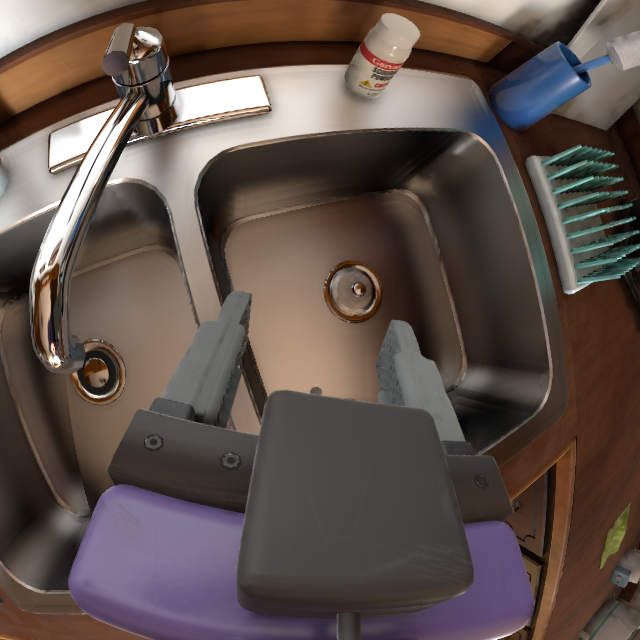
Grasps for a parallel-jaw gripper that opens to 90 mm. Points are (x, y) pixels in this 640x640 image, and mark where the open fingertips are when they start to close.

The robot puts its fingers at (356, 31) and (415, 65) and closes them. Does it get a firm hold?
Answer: Yes

